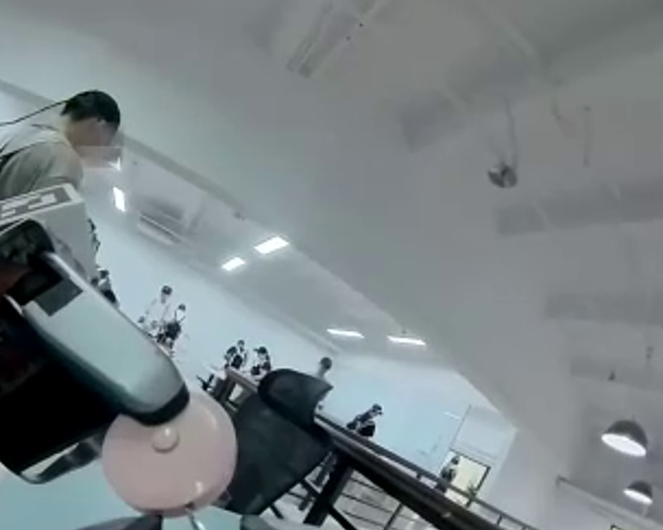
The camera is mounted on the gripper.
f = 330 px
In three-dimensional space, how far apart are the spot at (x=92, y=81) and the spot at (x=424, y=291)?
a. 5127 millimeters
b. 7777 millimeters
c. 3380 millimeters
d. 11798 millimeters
c. 3380 millimeters
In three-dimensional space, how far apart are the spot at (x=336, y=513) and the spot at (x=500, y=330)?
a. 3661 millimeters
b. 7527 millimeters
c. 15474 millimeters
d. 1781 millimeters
a. 3661 millimeters
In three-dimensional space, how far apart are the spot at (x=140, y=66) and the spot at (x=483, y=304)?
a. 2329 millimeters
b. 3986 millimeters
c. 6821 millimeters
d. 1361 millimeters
b. 3986 millimeters
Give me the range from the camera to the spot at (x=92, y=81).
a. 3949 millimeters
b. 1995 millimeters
b. 1995 millimeters
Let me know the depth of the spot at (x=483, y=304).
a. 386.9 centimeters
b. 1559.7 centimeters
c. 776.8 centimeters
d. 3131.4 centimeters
a. 386.9 centimeters
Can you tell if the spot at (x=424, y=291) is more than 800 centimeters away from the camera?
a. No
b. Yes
a. No
